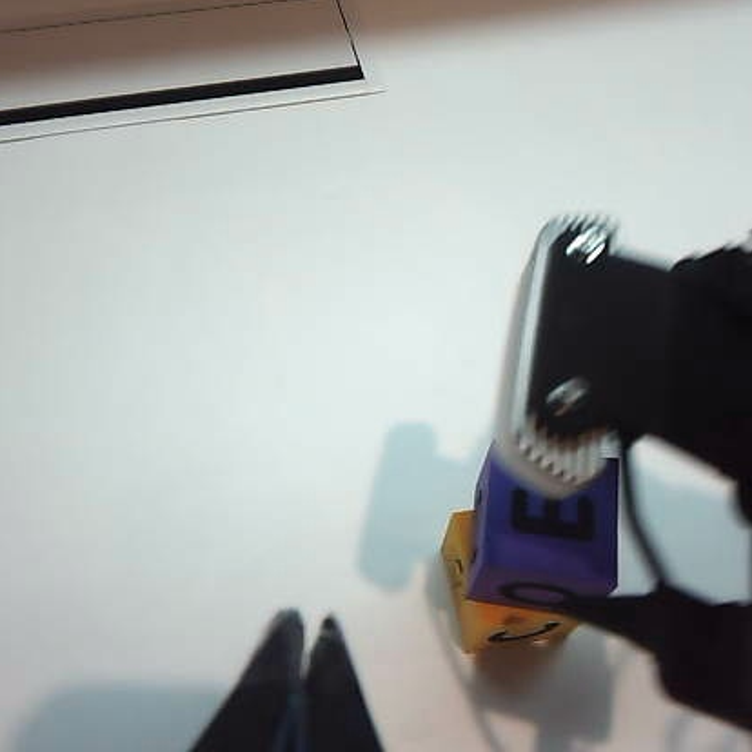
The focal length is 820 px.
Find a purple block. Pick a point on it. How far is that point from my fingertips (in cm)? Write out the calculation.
Where the fingertips would meet: at (308, 648), depth ≈ 9.5 cm
Purple block: at (542, 547), depth ≈ 31.1 cm
Forward = object depth - fingertip depth = 31.1 - 9.5 = 21.6 cm
Right of the fingertips ≈ 6.7 cm
Down from the fingertips ≈ 4.8 cm
Distance = √(forward² + right² + down²) = √(21.6² + 6.7² + 4.8²) = 23.1 cm
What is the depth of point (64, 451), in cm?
43.1
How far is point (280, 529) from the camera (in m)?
0.41
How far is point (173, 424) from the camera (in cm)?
44.3
